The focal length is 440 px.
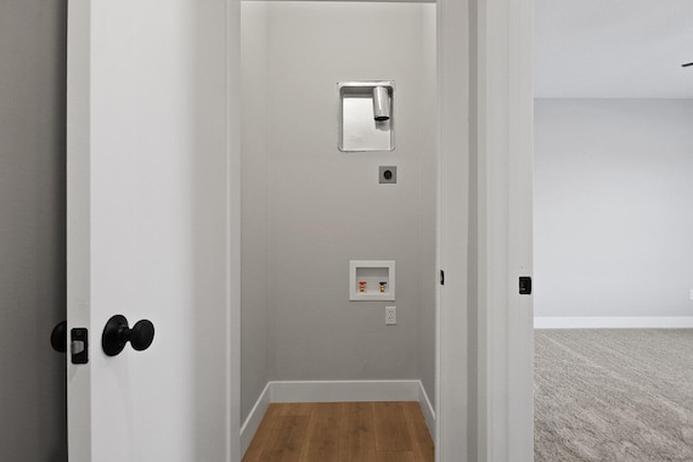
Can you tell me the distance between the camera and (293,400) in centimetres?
291

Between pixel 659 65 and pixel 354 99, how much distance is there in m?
3.48

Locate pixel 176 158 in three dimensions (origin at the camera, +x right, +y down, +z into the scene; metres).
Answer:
(-0.42, -0.18, 1.12)

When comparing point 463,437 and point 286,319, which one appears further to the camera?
point 286,319

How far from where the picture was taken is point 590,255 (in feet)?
17.8

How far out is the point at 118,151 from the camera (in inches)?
31.8

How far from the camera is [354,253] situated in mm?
2944

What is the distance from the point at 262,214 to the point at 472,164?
4.85 feet

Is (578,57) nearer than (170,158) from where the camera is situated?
No

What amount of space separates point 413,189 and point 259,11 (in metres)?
1.44

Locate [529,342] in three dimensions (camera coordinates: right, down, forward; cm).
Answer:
(58, 35, 139)

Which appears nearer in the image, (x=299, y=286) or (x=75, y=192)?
(x=75, y=192)

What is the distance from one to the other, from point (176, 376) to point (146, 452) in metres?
0.21

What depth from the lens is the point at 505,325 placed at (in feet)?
4.57

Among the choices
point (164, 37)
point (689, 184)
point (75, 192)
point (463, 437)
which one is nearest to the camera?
point (75, 192)

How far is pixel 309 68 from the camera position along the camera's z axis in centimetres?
292

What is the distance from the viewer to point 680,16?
3.39m

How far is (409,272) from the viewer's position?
2.93 m

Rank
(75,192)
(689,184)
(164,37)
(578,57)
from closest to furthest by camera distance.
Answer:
(75,192)
(164,37)
(578,57)
(689,184)

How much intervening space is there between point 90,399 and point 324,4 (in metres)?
2.83

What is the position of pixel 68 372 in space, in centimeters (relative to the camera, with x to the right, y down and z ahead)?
(-43, 22, 70)

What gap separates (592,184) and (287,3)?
436 cm

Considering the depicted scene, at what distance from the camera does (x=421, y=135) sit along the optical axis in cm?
285
